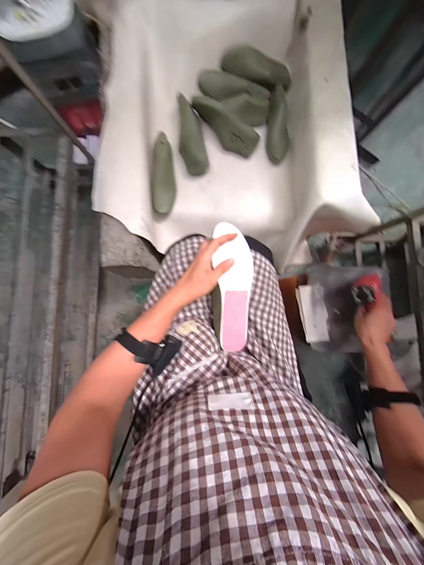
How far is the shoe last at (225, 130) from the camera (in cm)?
69.4
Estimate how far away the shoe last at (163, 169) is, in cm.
70.1
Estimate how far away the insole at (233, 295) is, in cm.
40.8
